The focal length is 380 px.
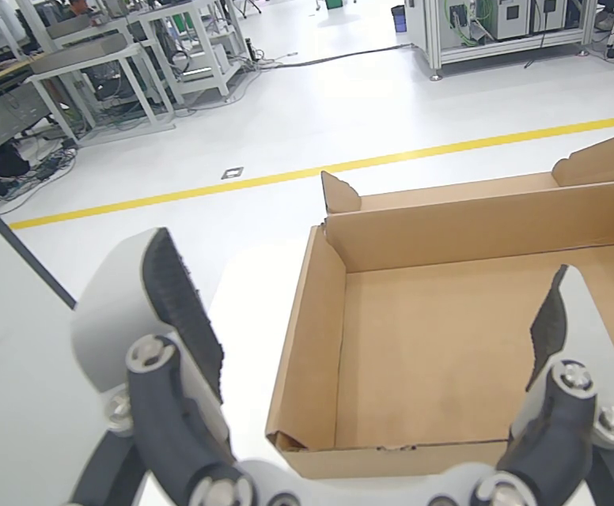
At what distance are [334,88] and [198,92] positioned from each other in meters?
1.516

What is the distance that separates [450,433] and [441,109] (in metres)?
2.451

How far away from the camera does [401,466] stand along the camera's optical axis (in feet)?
0.730

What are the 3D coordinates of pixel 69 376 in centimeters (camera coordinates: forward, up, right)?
(53.0, -16.2, -31.1)

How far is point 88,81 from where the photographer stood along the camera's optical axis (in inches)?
144.85

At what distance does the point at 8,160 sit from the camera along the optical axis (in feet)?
10.915

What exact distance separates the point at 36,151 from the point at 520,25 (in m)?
4.296

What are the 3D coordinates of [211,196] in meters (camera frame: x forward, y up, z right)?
(2.245, 0.324, -0.540)

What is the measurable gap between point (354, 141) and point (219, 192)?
859 mm

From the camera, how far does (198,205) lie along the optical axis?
220.0 centimetres

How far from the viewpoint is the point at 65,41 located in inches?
135.00

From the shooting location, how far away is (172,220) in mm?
2163

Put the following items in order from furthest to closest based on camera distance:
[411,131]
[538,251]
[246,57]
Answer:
[246,57]
[411,131]
[538,251]

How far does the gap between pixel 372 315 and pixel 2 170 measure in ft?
12.758

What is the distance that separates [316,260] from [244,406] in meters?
0.140

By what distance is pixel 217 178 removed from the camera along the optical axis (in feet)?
7.890

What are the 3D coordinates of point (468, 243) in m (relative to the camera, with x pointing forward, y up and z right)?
(0.360, 0.009, 0.160)

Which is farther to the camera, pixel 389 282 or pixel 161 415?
pixel 389 282

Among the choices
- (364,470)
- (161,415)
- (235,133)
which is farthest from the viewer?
(235,133)

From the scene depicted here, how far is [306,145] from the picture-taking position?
2.429 m

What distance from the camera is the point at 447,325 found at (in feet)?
1.050

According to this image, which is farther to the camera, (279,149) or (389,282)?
(279,149)

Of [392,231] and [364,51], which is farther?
[364,51]
